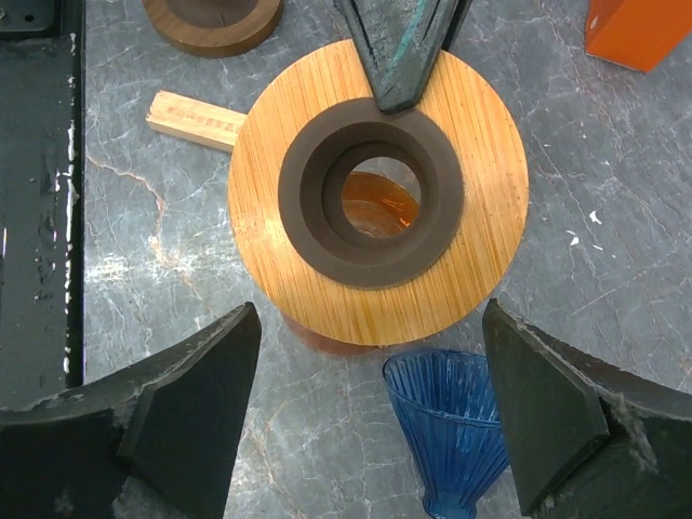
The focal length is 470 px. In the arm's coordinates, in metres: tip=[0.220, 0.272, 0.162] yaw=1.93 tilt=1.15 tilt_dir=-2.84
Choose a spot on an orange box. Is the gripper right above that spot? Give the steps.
Orange box: pixel (635, 27)
Where the gripper would land: (371, 313)
Gap right in the image ~ 0.203 m
Gap up in the image ~ 0.225 m
Image right, in the arm's axes = (cos(yaw), sin(yaw)) = (cos(1.93), sin(1.93)) = (-0.352, 0.936)
Image up, in the arm's axes = (-sin(yaw), cos(yaw)) = (-0.936, -0.352)
Move = gap right * image right + gap up * image up = 0.203 * (-0.352, 0.936) + 0.225 * (-0.936, -0.352) = (-0.282, 0.111) m
Target = tip + move = (0.220, 0.272) + (-0.282, 0.111) = (-0.062, 0.383) m
Distance to move = sqrt((-0.282)**2 + 0.111**2) = 0.303 m
Lined up (within 0.02 m)? 0.303 >= 0.02, so no
